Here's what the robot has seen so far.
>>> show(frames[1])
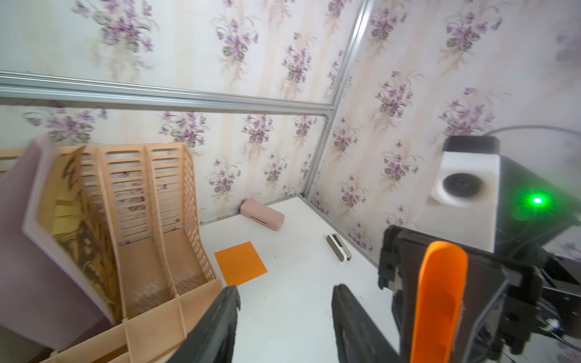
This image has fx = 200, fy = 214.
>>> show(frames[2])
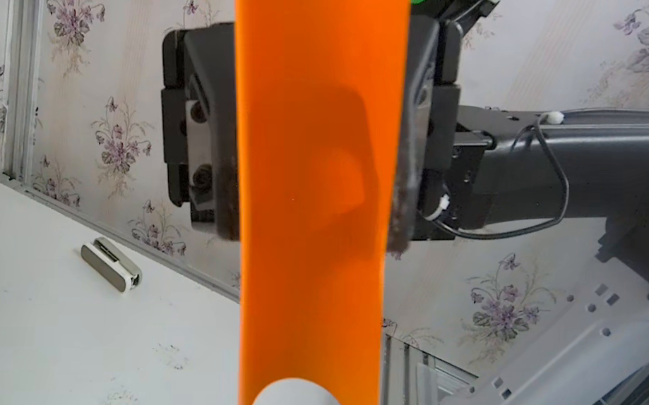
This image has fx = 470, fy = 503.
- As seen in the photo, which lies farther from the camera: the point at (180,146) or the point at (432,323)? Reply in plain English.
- Of the two, the point at (180,146) and the point at (432,323), the farther is the point at (432,323).
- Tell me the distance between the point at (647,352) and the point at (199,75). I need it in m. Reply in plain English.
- The actual distance between the point at (647,352) and the point at (199,75) is close to 0.41 m.
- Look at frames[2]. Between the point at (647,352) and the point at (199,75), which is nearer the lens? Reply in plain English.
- Between the point at (647,352) and the point at (199,75), the nearer to the camera turns out to be the point at (199,75).
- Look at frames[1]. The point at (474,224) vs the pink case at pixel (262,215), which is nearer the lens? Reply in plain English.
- In the comparison between the point at (474,224) and the pink case at pixel (262,215), the closer to the camera is the point at (474,224).
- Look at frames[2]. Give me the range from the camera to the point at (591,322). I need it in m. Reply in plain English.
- The image puts the point at (591,322) at a depth of 0.44 m.
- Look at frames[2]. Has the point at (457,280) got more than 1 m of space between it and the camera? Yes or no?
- No
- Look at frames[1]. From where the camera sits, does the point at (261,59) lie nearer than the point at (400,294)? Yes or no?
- No
